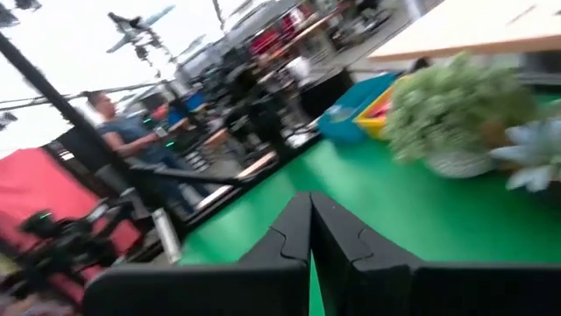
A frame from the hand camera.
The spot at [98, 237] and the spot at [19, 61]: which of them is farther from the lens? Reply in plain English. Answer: The spot at [98, 237] sits farther back.
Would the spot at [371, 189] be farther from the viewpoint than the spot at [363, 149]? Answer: no
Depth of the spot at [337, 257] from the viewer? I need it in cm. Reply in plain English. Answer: Roughly 6.6 centimetres.
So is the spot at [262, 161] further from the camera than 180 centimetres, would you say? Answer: no
